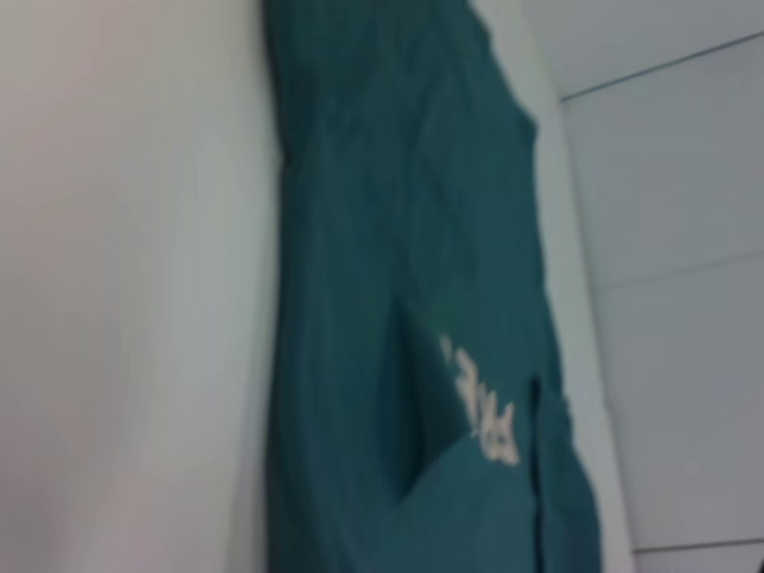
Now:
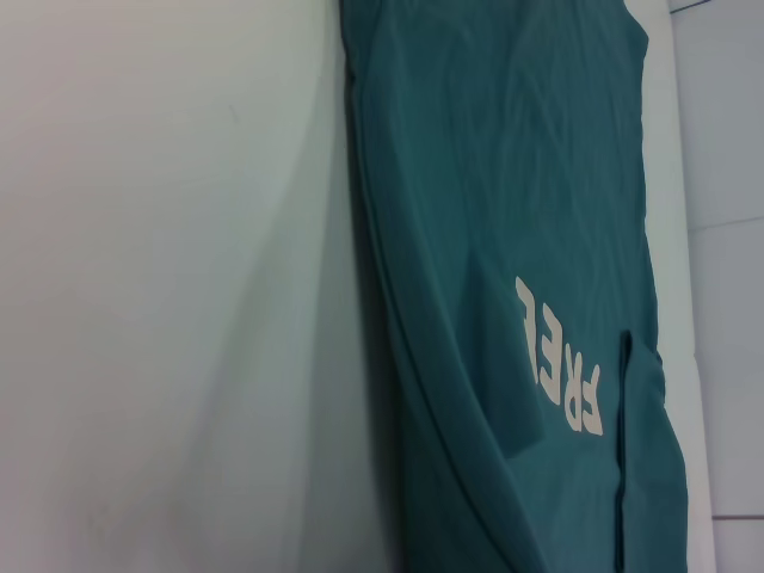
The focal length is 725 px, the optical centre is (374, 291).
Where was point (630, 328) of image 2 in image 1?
[538, 375]
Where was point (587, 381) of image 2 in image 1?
[502, 417]
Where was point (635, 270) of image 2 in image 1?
[540, 324]
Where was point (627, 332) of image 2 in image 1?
[535, 378]
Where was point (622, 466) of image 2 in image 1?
[538, 495]
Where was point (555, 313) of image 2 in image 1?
[470, 355]
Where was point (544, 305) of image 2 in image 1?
[460, 347]
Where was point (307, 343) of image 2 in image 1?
[265, 368]
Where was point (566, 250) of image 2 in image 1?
[475, 304]
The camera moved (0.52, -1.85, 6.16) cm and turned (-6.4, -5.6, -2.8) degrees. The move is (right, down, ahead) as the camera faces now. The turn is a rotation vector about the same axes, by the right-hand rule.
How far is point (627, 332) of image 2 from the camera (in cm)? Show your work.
In image 1: (535, 378)
Lens distortion: small
Without the rotation = (535, 378) rotated by (6.4, 5.6, 2.8) degrees = (607, 307)
Shift in y = 307 - 332 = -25 px
Pixels from centre = 307 - 291 = 16 px
Depth = (focal length × move down - pixels from centre × move ahead) / shift = (725 × (-1.85) - 16 × 6.16) / (-25) = (-1341.25 - 98.56) / (-25) = -1439.81 / (-25) = 57.6 cm
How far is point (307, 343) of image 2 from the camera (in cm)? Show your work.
In image 1: (265, 368)
Lens distortion: small
Without the rotation = (265, 368) rotated by (6.4, 5.6, 2.8) degrees = (335, 283)
Shift in y = 283 - 343 = -60 px
Pixels from centre = 283 - 291 = -8 px
Depth = (focal length × move down - pixels from centre × move ahead) / shift = (725 × (-1.85) - (-8) × 6.16) / (-60) = (-1341.25 - (-49.28)) / (-60) = -1291.97 / (-60) = 21.5 cm
